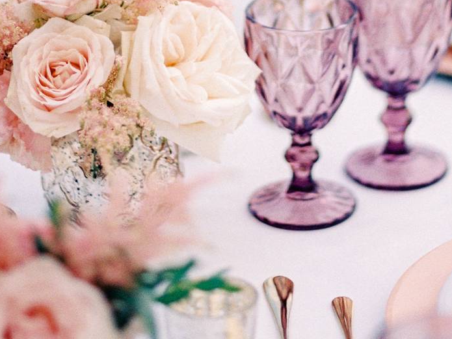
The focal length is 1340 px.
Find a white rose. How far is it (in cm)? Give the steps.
Pixel: (190, 74)
Edges: (159, 12), (218, 156)
Size in the image = √((218 - 159)² + (156 - 12)²) = 156 px
True size ≈ 9.4 cm
Distance from the camera = focal length · true size / size in the image = 1340 · 9.4 / 156 = 80.7 cm
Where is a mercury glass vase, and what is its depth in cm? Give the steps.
Pixel: (93, 178)
Edges: (41, 185), (178, 160)
Size in the image = √((178 - 41)² + (185 - 160)²) = 139 px
True size ≈ 8.7 cm
Distance from the camera = focal length · true size / size in the image = 1340 · 8.7 / 139 = 83.9 cm
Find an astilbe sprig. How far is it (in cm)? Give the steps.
Pixel: (111, 122)
Edges: (105, 164), (119, 59)
Size in the image = √((119 - 105)² + (164 - 59)²) = 106 px
True size ≈ 6.2 cm
Distance from the camera = focal length · true size / size in the image = 1340 · 6.2 / 106 = 78.4 cm
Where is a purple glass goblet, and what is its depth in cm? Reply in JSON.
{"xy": [399, 45], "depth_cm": 93.4}
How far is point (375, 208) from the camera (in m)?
0.910
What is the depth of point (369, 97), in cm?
107.5
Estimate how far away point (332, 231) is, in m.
0.881
